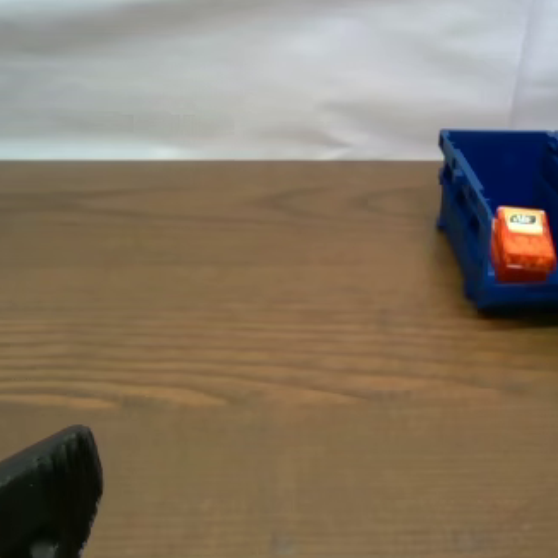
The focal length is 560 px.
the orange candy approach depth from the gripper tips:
28.5 cm.
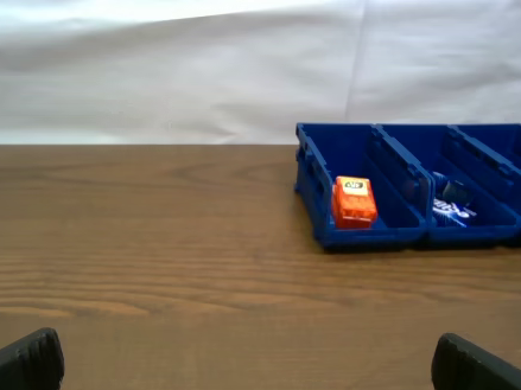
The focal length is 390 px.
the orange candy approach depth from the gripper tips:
27.8 cm.
